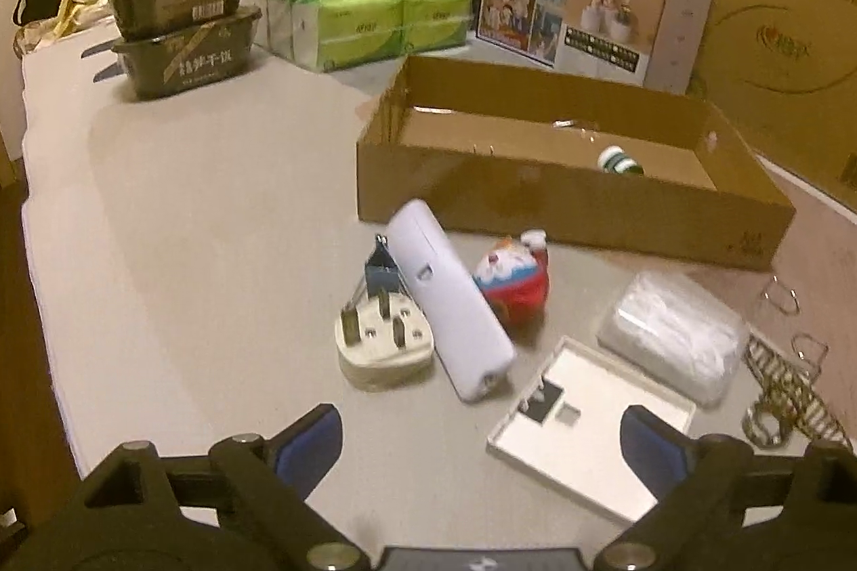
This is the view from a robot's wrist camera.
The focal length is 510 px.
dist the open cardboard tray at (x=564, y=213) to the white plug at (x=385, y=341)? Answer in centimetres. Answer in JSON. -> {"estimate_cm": 16.3}
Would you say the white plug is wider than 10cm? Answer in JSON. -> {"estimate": false}
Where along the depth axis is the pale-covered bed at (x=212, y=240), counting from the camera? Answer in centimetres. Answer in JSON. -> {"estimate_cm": 32.9}
